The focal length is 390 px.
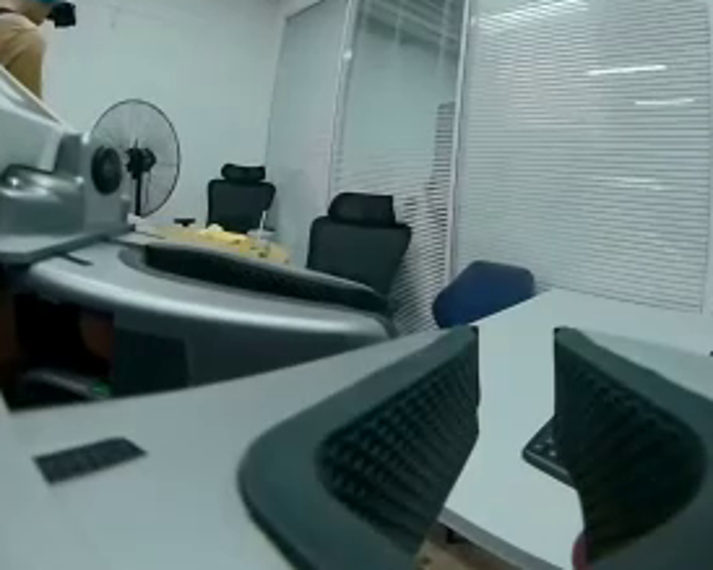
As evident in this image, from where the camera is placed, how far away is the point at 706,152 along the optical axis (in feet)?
2.622

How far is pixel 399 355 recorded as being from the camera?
105 mm

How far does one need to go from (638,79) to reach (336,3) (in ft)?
7.733

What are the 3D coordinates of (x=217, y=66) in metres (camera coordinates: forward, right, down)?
(3.168, -1.328, -1.747)

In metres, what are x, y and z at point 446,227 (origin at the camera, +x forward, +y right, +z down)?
(1.771, 0.398, -0.249)

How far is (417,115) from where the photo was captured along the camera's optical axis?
1849mm

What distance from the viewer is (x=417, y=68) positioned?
5.928 feet

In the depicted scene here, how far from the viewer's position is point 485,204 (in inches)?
61.43

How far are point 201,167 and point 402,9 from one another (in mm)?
2196

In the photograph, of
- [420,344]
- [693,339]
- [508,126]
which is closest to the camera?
[420,344]

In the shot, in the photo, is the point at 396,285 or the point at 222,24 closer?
the point at 396,285

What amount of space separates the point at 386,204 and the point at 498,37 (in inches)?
38.88

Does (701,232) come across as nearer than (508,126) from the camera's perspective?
Yes

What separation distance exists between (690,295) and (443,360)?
50.84 inches

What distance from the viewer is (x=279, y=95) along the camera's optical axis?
10.647ft

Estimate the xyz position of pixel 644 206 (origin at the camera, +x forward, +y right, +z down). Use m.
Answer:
(1.011, 0.902, -0.193)

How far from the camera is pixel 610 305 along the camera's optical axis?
110.2cm

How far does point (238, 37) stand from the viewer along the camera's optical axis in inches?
125.16

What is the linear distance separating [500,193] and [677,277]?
2.506ft

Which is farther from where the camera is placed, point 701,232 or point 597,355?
point 701,232

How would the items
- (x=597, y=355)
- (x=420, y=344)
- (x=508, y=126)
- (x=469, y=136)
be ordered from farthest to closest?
(x=469, y=136)
(x=508, y=126)
(x=420, y=344)
(x=597, y=355)

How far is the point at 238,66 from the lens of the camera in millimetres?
3240

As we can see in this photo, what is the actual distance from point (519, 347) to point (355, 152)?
1.790 m
